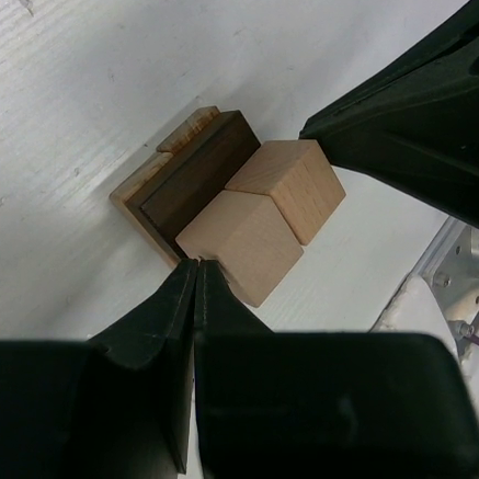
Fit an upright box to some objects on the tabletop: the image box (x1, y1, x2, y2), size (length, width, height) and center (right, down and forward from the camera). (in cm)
- wooden board: [157, 106, 220, 155], [3.1, 0.6, 1.8], [-2.6, -5.1, 19.7] cm

